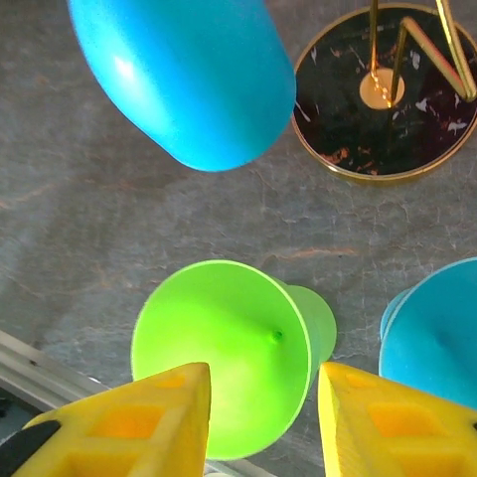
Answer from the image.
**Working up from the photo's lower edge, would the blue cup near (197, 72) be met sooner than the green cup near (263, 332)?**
no

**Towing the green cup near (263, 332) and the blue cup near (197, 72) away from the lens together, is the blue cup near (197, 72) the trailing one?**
yes

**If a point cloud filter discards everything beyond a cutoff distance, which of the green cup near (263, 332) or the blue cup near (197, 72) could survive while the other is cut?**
the blue cup

